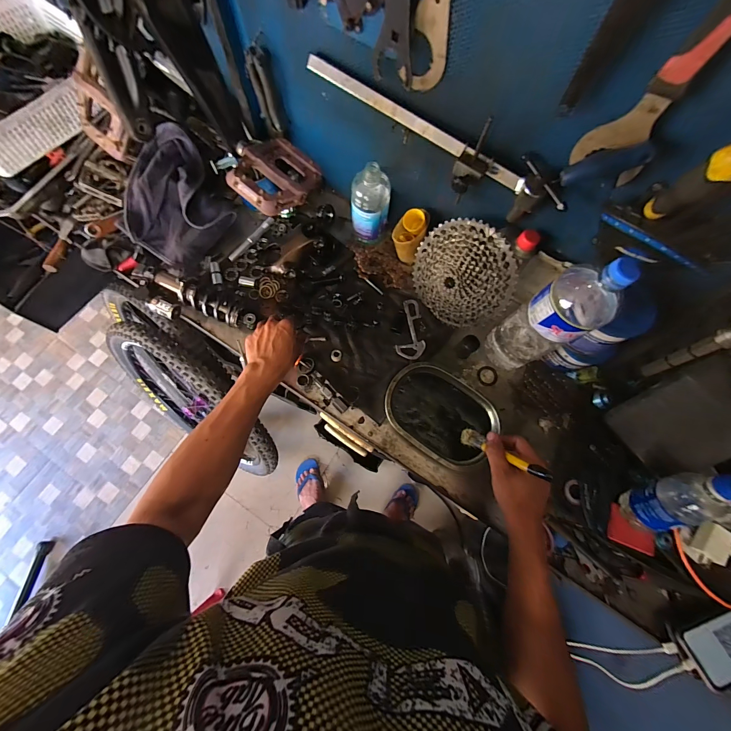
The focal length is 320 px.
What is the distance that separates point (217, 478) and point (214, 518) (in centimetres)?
109.1

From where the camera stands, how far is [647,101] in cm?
32.8

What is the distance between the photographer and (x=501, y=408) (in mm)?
638

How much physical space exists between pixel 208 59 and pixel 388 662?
57.9 centimetres

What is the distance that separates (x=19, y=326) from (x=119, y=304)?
875 mm

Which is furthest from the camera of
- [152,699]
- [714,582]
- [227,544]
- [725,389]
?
[227,544]

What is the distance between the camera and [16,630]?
209 millimetres

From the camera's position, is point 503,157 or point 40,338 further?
point 40,338

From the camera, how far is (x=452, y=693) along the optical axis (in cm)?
21.7

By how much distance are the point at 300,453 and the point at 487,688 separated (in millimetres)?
1207

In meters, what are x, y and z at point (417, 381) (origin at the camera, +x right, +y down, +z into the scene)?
(0.102, 0.032, 0.629)

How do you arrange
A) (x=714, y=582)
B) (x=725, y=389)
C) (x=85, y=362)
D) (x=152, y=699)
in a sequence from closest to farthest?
1. (x=152, y=699)
2. (x=725, y=389)
3. (x=714, y=582)
4. (x=85, y=362)

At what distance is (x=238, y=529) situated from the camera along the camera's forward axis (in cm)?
128.7

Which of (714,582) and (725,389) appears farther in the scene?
(714,582)

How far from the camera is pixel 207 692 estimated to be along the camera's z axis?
6.90 inches

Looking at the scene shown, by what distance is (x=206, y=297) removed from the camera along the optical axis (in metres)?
0.61

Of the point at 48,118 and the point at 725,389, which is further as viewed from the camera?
the point at 48,118

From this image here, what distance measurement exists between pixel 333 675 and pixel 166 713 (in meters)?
0.09

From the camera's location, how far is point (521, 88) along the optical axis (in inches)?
15.90

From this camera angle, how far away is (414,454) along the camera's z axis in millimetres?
599

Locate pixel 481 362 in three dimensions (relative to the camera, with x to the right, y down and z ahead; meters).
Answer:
(0.237, -0.006, 0.657)

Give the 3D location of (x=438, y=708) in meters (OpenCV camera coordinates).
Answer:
(0.047, 0.218, 0.205)

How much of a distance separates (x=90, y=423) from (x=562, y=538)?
5.737 feet
